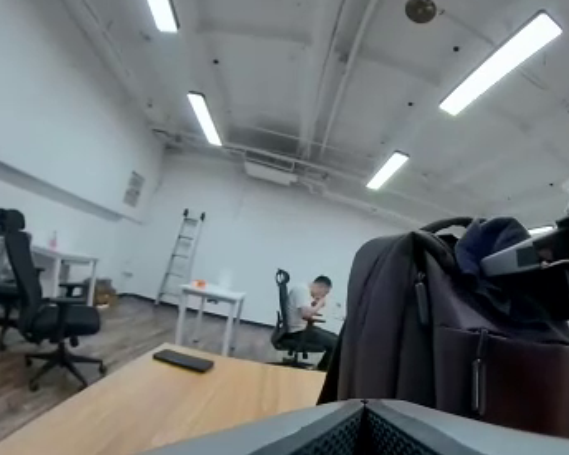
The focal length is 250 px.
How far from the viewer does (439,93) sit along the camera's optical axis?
266.8 centimetres

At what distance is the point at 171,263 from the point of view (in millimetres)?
4850

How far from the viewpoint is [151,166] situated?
15.783ft

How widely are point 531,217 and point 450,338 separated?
6.228 m

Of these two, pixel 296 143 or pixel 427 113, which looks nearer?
pixel 427 113

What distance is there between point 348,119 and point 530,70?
102.34 inches

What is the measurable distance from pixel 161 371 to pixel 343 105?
151.39 inches

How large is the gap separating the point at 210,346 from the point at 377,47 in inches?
159.83

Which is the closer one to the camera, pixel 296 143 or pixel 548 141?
pixel 548 141

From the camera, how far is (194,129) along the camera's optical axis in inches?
184.42

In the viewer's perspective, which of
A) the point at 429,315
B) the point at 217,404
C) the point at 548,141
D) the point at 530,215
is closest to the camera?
the point at 429,315

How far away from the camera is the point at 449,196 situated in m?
4.684

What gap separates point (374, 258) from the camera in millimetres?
222

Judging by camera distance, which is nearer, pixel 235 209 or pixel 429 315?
pixel 429 315

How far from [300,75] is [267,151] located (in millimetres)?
1555

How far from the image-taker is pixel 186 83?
365.9 centimetres

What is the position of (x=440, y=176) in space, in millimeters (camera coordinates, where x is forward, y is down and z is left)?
(4345, -1144, -2981)

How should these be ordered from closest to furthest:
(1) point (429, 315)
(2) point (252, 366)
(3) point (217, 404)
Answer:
(1) point (429, 315), (3) point (217, 404), (2) point (252, 366)

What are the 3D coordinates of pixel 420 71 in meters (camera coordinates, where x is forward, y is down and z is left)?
(2.516, -1.919, -1.444)

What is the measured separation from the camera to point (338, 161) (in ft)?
15.687

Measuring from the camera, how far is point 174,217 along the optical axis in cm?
505.3

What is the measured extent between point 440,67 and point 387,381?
3349 mm

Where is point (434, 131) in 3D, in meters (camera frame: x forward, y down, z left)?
(3.347, -1.575, -2.157)
